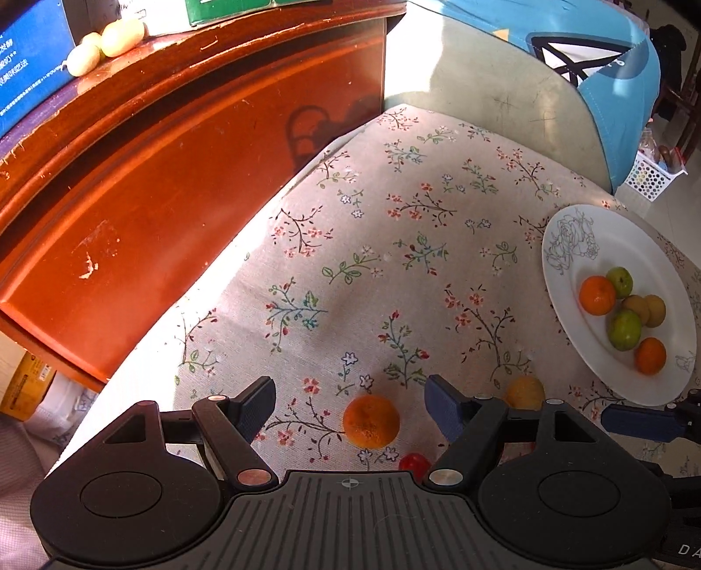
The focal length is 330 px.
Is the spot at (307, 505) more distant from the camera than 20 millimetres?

yep

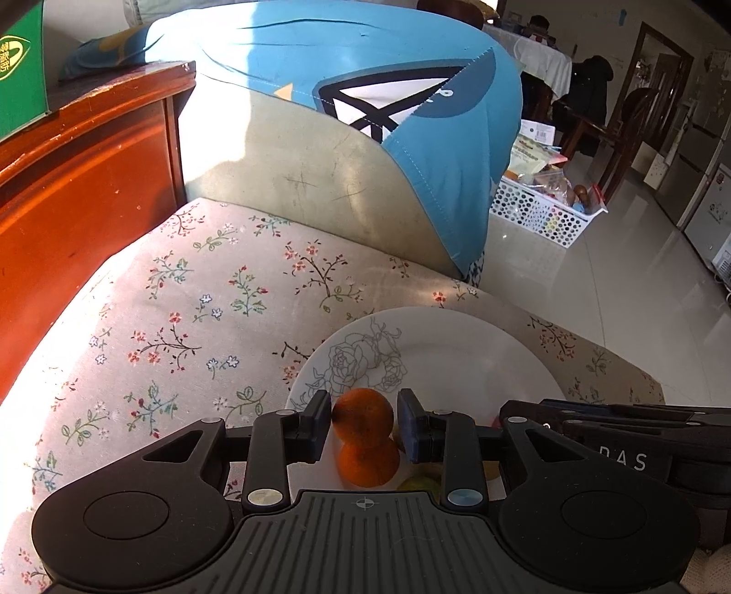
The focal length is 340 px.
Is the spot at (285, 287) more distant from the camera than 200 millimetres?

yep

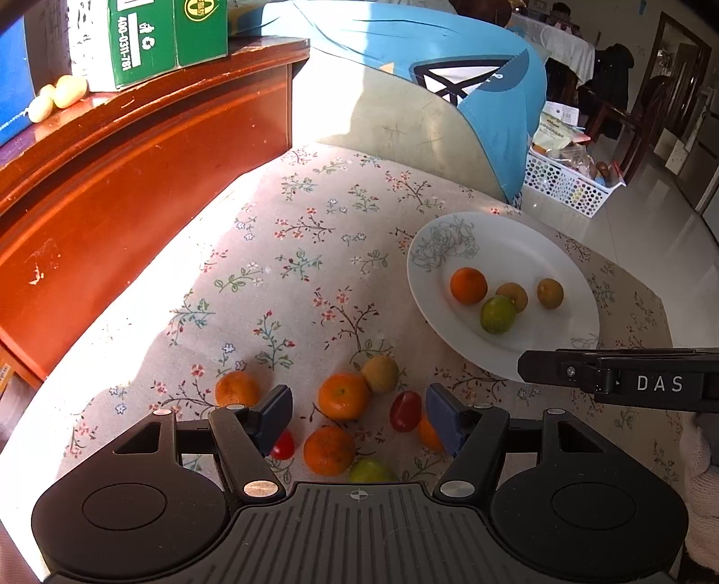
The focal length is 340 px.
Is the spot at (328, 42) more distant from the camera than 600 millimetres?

nope

